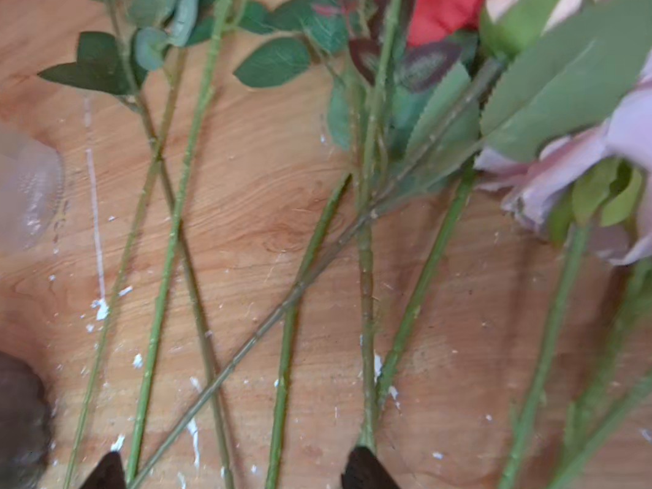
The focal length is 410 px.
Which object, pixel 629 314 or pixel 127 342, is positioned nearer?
pixel 629 314

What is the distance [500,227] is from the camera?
202 mm

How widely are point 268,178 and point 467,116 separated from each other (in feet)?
0.351

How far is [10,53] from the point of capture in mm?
348

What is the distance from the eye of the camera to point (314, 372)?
0.674 ft

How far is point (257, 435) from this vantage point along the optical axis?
8.06 inches

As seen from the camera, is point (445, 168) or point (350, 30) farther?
point (350, 30)

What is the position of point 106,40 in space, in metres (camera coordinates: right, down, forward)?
(-0.181, -0.160, 0.308)

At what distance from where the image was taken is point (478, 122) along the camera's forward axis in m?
0.177

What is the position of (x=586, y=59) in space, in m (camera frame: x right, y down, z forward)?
(0.080, -0.056, 0.152)

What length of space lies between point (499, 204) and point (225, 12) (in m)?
0.196

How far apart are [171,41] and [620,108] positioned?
24.9cm

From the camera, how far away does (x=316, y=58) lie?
249mm

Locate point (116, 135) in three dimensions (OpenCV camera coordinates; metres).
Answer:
(-0.157, -0.077, 0.281)

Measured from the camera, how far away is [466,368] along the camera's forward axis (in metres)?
0.191

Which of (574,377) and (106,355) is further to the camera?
(106,355)

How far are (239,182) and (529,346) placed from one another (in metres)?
0.160

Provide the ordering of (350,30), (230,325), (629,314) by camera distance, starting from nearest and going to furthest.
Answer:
(629,314) → (350,30) → (230,325)

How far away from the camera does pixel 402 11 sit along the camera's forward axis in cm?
18.9

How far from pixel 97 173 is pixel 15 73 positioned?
17.5 cm

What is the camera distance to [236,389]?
8.39 inches

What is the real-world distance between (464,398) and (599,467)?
0.045 meters

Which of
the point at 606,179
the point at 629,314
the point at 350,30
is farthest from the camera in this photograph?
the point at 350,30
